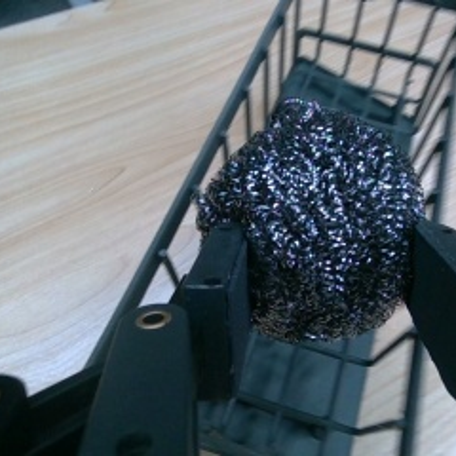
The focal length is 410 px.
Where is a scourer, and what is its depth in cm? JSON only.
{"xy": [316, 185], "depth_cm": 9.5}
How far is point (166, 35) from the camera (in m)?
0.332
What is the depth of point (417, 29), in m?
0.358
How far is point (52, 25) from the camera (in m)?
0.327
